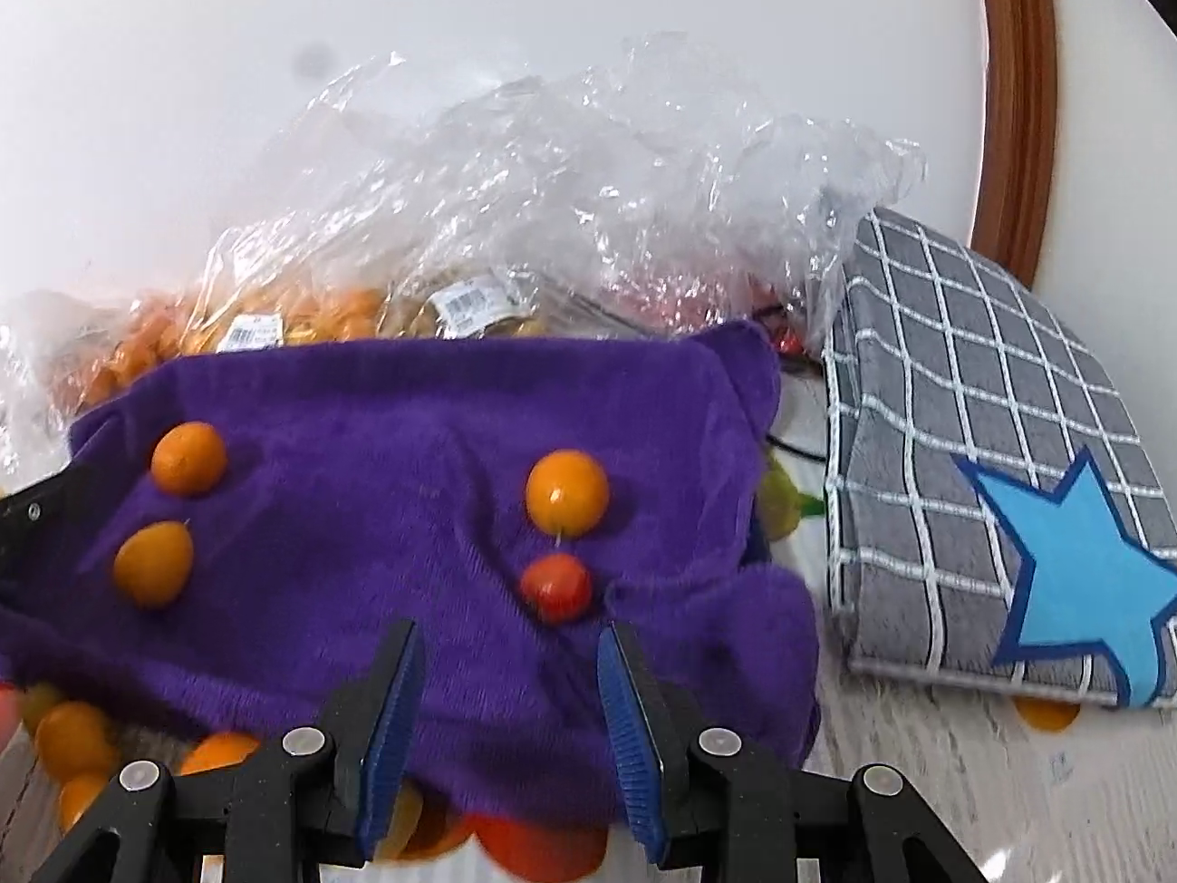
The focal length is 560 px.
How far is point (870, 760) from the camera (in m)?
0.136
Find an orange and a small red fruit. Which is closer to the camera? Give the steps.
Orange: pixel (568, 492), depth ≈ 20.2 cm
Small red fruit: pixel (557, 582), depth ≈ 17.8 cm
Compare the depths: 17.8 < 20.2
Closer to the camera: small red fruit
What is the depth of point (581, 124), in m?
0.274
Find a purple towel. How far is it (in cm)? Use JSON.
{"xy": [371, 496], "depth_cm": 24.5}
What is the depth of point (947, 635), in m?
0.141
